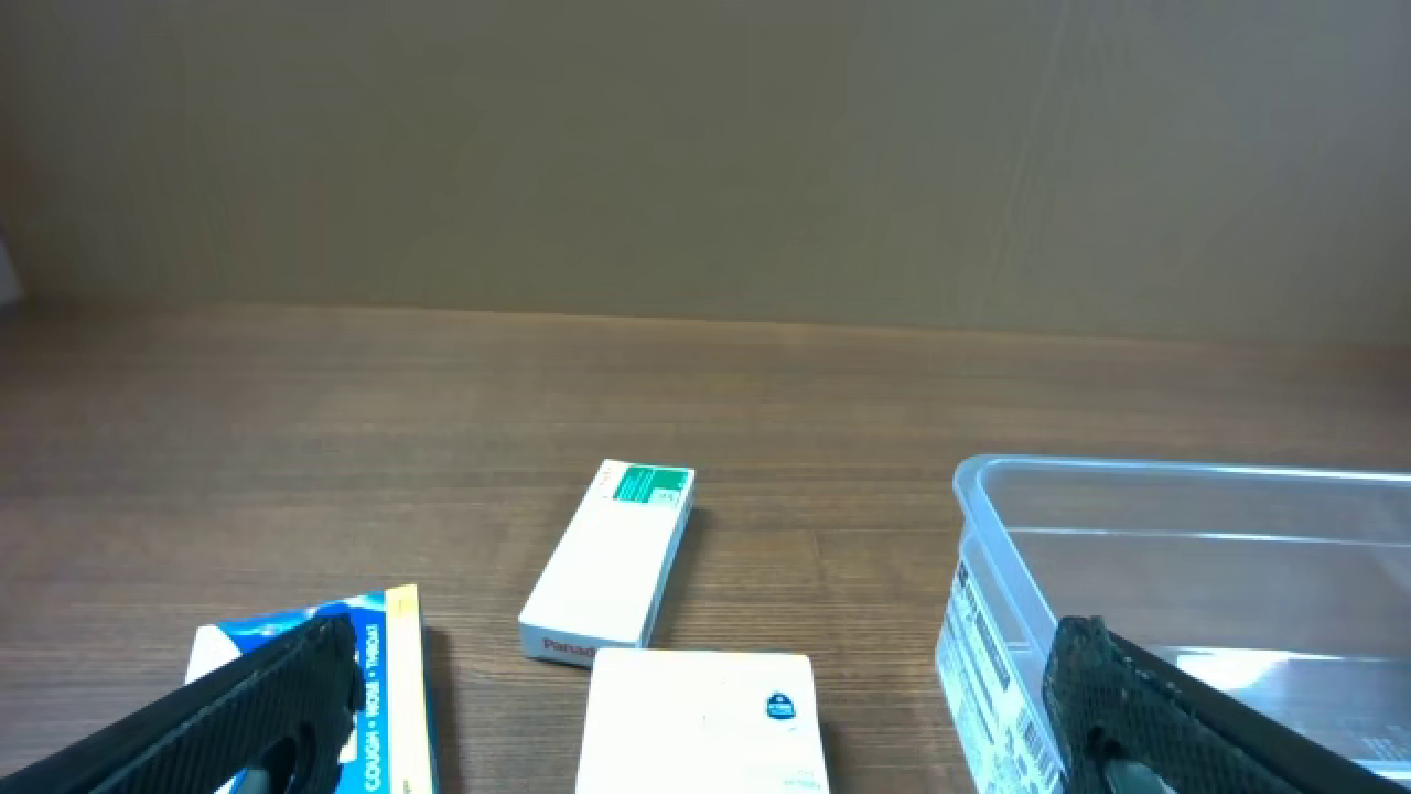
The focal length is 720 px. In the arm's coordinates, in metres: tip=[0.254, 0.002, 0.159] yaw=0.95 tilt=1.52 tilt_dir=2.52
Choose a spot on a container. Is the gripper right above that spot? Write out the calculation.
Container: at (1237, 563)
Where the gripper would land: below the picture
Offset right in the picture ≈ 0.230 m
Offset up in the picture ≈ 0.160 m
Picture right, in the arm's axes = (cos(yaw), sin(yaw)) = (cos(0.95), sin(0.95)) = (0.582, 0.813)
Picture up, in the arm's axes = (-sin(yaw), cos(yaw)) = (-0.813, 0.582)
Move = offset right × picture right + offset up × picture up = 0.230 × (0.582, 0.813) + 0.160 × (-0.813, 0.582) = (0.004, 0.280) m
Goal = tip + move = (0.254, 0.002) + (0.004, 0.280) = (0.258, 0.282) m
Length of the move = √(0.004² + 0.280²) = 0.280 m
Lined up (within 0.02 m)? 0.280 ≥ 0.02, so no
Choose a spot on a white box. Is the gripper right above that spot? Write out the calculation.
White box: at (596, 598)
Where the gripper would land: below the picture
Offset right in the picture ≈ -0.037 m
Offset up in the picture ≈ 0.154 m
Picture right, in the arm's axes = (cos(yaw), sin(yaw)) = (cos(0.95), sin(0.95)) = (0.582, 0.813)
Picture up, in the arm's axes = (-sin(yaw), cos(yaw)) = (-0.813, 0.582)
Move = offset right × picture right + offset up × picture up = -0.037 × (0.582, 0.813) + 0.154 × (-0.813, 0.582) = (-0.147, 0.060) m
Goal = tip + move = (0.254, 0.002) + (-0.147, 0.060) = (0.107, 0.062) m
Length of the move = √((-0.147)² + 0.060²) = 0.159 m
Lined up (within 0.02 m)? 0.159 ≥ 0.02, so no
